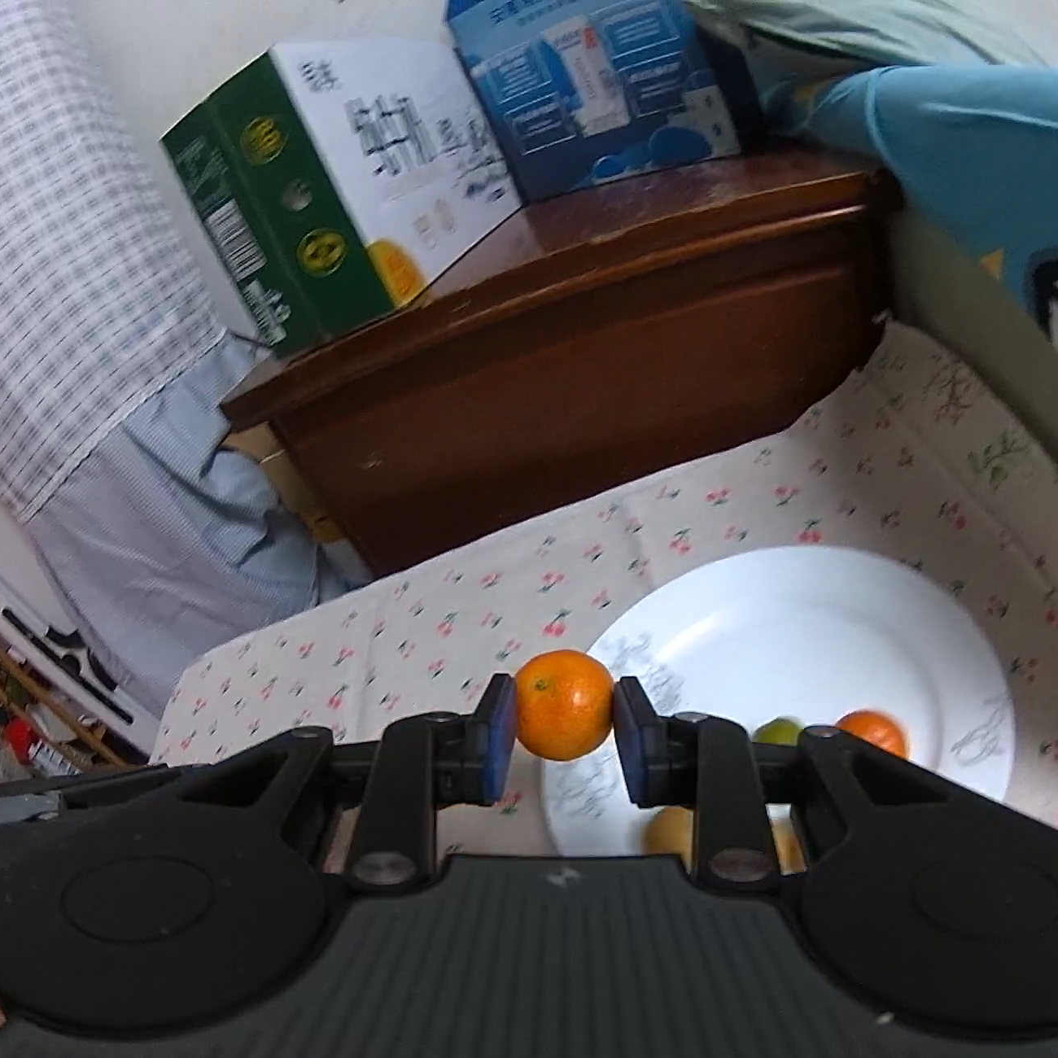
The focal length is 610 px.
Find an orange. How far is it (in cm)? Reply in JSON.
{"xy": [564, 714], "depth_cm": 13.6}
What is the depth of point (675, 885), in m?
0.054
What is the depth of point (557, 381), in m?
0.394
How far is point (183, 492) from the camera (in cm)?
58.7
